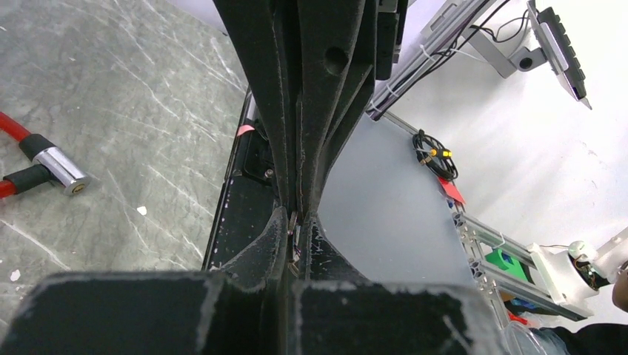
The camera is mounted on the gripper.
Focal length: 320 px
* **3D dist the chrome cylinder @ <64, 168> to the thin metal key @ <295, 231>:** 11 in
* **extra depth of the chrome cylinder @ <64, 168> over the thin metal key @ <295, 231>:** 7 in
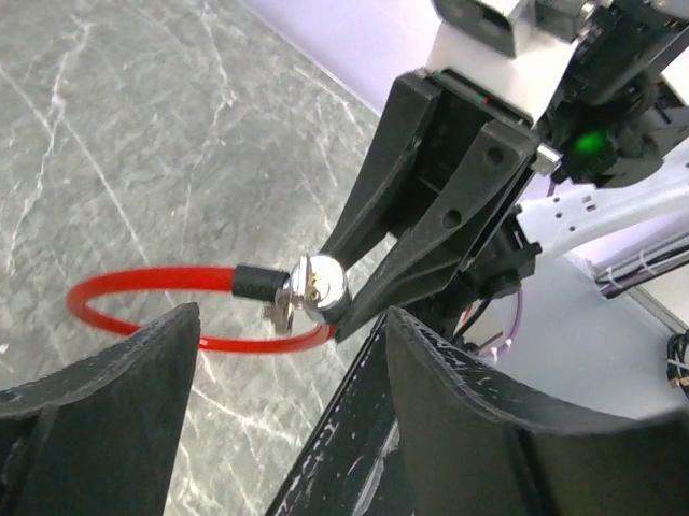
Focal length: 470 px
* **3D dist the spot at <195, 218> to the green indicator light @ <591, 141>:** 15 in
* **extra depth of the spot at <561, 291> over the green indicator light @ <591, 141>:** 17 in
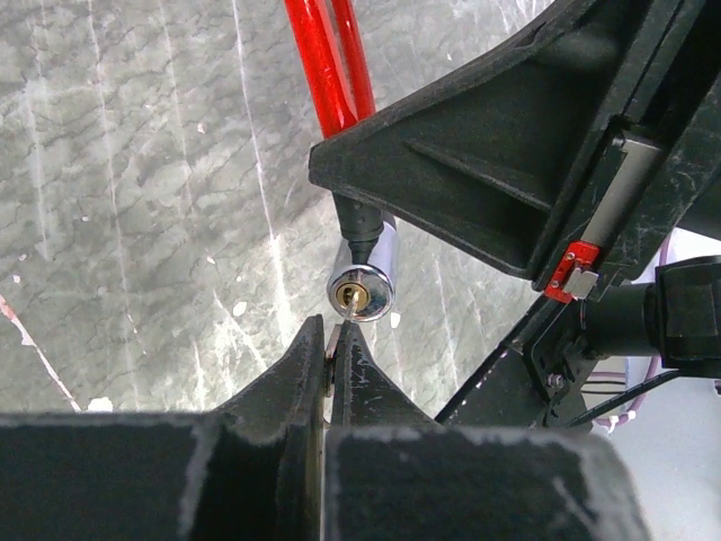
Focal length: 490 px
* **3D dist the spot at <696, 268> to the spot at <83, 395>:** 15 in
